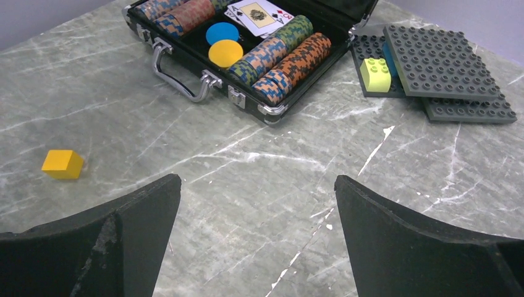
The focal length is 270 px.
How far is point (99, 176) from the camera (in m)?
0.306
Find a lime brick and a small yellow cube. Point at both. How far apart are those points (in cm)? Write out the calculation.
Lime brick: pixel (375, 74), depth ≈ 37.8 cm
Small yellow cube: pixel (62, 164), depth ≈ 28.4 cm
Gap in the image plane ≈ 39.2 cm
Depth gap = 37.8 - 28.4 = 9.4 cm
Straight-line distance = √(gap in the image plane² + depth gap²) = √(39.2² + 9.4²) = 40.3 cm
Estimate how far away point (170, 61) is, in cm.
40.3
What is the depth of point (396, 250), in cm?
8.0
